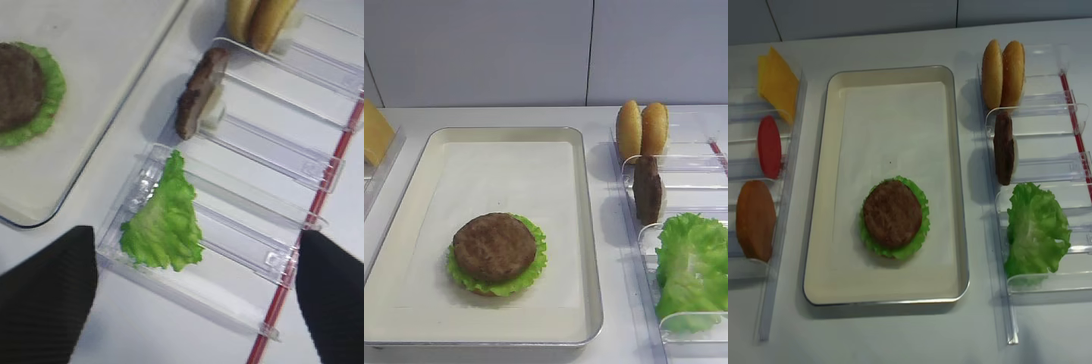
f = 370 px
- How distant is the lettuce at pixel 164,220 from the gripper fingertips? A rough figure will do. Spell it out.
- Eighteen centimetres
